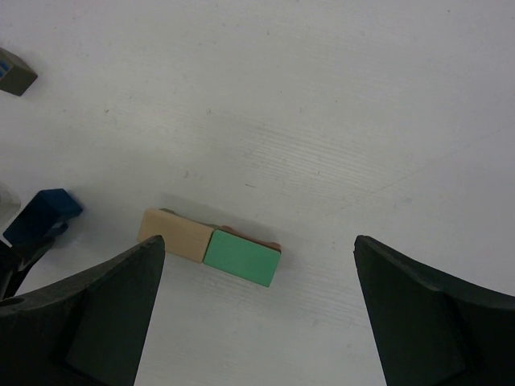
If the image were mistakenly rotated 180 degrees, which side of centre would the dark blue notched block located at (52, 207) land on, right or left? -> right
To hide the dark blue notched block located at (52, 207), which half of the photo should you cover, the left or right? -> left
